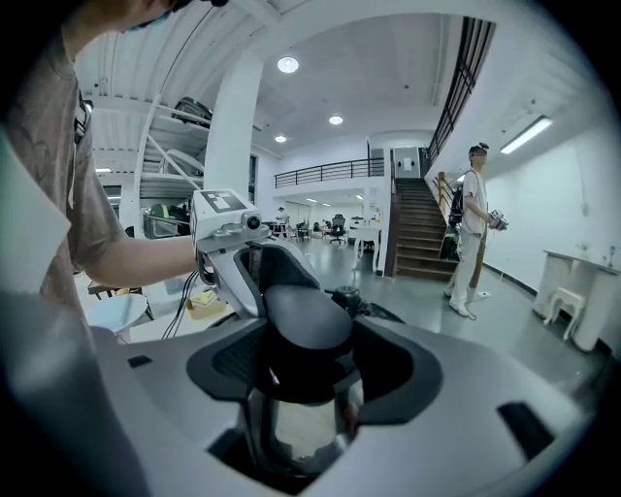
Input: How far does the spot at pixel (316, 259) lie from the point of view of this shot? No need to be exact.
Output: 3.2 m
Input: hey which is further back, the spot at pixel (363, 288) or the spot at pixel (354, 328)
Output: The spot at pixel (363, 288)
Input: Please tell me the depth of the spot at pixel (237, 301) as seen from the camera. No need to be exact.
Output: 0.1 m
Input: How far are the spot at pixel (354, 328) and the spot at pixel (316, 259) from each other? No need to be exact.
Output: 3.2 m
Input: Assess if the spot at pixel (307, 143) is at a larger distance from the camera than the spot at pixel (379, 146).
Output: Yes
